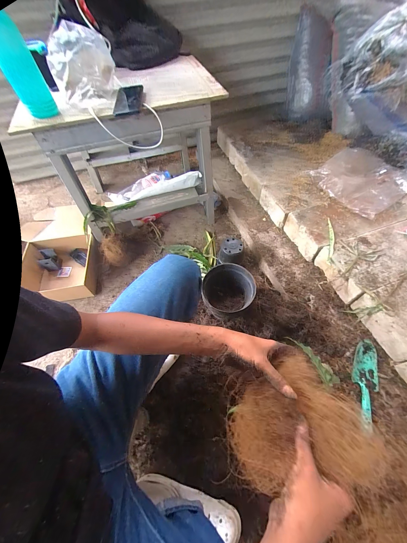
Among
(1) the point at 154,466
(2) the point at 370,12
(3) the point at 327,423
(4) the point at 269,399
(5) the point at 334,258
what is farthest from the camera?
(2) the point at 370,12

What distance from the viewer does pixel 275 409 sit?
1.146ft

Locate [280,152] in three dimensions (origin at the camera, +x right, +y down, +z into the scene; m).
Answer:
(0.433, -0.669, 1.225)

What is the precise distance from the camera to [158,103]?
24.27 inches

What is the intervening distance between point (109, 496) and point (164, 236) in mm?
892

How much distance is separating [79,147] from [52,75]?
178 mm

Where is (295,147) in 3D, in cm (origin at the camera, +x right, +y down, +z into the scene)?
(50.1, -67.3, 118.6)

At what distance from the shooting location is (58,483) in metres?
0.339

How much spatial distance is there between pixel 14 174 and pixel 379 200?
1782mm

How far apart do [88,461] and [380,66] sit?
1553mm

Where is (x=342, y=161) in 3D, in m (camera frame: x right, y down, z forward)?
(0.665, -0.525, 1.048)

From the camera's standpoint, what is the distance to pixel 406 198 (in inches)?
37.03

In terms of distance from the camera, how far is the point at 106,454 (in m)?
0.386

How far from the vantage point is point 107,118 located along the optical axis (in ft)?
1.867

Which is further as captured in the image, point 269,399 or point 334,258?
point 334,258

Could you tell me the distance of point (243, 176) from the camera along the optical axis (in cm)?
119.7

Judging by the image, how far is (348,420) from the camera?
29.1 cm

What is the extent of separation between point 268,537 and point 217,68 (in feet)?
5.496

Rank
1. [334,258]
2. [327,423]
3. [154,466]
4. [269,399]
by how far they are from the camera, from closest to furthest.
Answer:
[327,423] → [269,399] → [154,466] → [334,258]

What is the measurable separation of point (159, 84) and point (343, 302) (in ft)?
3.049

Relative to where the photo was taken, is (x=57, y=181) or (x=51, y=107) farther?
(x=57, y=181)

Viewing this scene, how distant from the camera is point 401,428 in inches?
22.92

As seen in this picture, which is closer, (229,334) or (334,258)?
(229,334)
